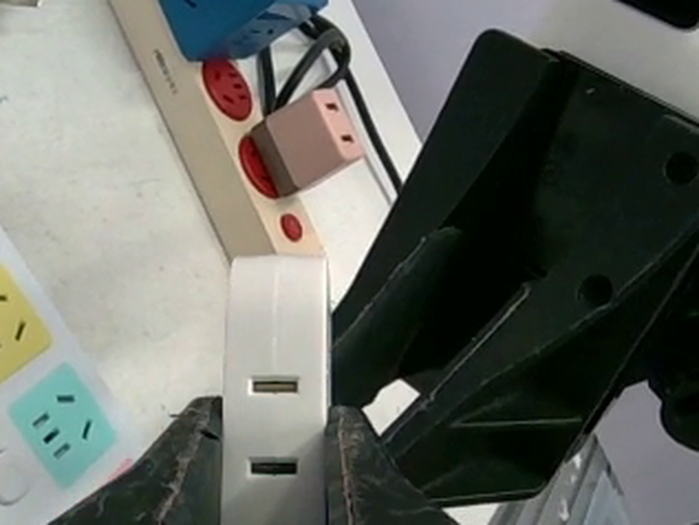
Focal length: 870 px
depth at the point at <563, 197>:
224 millimetres
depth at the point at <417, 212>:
215 millimetres
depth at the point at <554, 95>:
219 millimetres
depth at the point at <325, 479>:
104 millimetres
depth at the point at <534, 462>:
223 millimetres
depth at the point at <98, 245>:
382 millimetres
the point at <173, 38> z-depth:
444 millimetres
